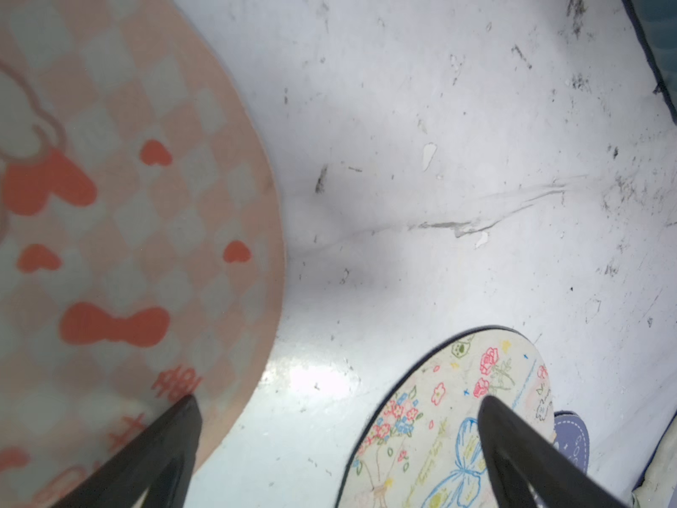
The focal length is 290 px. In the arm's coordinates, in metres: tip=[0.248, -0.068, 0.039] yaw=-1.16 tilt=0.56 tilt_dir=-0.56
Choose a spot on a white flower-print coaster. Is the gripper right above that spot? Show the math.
White flower-print coaster: at (415, 464)
Spot straight below the gripper: (318, 374)
Gap right in the image ≈ 0.055 m
Gap up in the image ≈ -0.067 m
Image right, in the arm's axes = (cos(yaw), sin(yaw)) = (cos(-1.16), sin(-1.16)) = (0.399, -0.917)
Image up, in the arm's axes = (-sin(yaw), cos(yaw)) = (0.917, 0.399)
Move = gap right × image right + gap up × image up = 0.055 × (0.399, -0.917) + (-0.067) × (0.917, 0.399) = (-0.039, -0.077) m
Target = tip + move = (0.248, -0.068) + (-0.039, -0.077) = (0.209, -0.145) m
Length of the move = √((-0.039)² + (-0.077)²) = 0.086 m
Lined up (within 0.02 m)? 0.086 ≥ 0.02, so no
